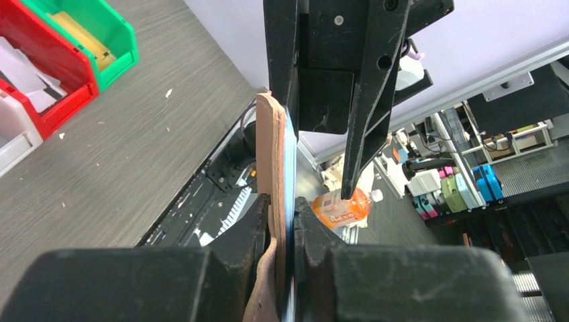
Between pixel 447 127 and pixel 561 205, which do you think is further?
pixel 561 205

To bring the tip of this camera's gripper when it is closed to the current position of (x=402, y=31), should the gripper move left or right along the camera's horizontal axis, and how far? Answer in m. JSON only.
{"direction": "right", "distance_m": 0.070}

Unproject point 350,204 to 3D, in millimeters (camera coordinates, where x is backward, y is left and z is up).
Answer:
(-778, -178, -111)

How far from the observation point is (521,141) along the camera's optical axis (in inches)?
164.85

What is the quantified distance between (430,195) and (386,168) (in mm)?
3440

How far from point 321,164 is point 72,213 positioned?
740mm

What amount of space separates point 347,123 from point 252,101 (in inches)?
26.13

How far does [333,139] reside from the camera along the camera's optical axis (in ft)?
3.078

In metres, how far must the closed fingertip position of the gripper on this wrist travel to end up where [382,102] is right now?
0.101

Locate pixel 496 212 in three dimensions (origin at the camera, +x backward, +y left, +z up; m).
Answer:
(-4.303, -3.188, -0.742)

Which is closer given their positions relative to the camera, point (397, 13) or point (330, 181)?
point (397, 13)

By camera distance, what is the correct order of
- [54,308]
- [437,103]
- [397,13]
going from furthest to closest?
1. [437,103]
2. [397,13]
3. [54,308]

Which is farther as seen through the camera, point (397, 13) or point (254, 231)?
point (397, 13)

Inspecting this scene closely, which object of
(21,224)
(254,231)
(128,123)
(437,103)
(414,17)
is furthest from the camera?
(437,103)

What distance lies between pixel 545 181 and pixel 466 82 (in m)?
4.447

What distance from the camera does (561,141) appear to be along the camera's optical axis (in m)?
3.981

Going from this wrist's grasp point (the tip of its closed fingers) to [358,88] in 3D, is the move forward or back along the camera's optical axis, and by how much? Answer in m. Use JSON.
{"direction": "forward", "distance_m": 0.020}

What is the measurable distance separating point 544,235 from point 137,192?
5197mm

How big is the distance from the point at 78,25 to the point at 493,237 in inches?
208.30

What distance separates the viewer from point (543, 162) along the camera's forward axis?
399.5 centimetres

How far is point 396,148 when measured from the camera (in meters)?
1.432

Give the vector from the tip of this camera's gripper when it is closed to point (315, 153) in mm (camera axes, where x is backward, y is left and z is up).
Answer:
(-835, -109, 48)

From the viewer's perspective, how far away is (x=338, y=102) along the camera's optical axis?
204 mm

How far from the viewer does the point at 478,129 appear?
34.93 inches

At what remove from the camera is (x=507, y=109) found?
32.86 inches

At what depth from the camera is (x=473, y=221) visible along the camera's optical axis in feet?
14.853

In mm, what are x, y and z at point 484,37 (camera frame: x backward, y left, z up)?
(-667, -467, 291)
